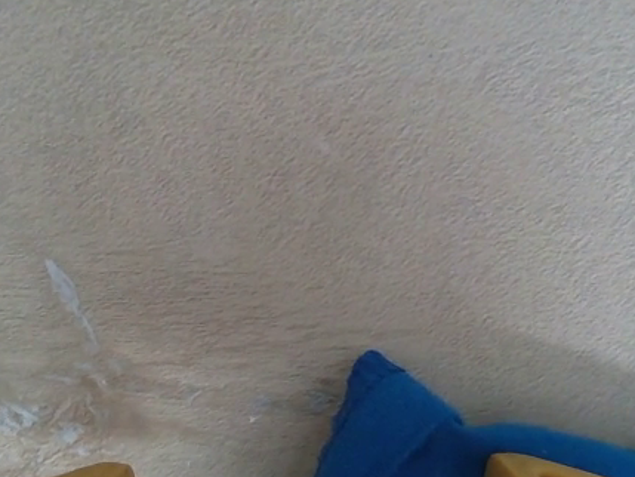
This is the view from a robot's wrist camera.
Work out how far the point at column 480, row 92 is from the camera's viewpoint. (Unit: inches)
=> 3.9 in
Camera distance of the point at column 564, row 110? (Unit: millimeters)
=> 101 mm
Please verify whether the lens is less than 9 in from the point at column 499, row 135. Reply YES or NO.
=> YES
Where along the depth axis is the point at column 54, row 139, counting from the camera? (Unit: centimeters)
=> 9.7 cm
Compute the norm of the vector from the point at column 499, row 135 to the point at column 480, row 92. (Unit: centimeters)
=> 0.8 cm
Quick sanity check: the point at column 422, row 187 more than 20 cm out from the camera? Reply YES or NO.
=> NO
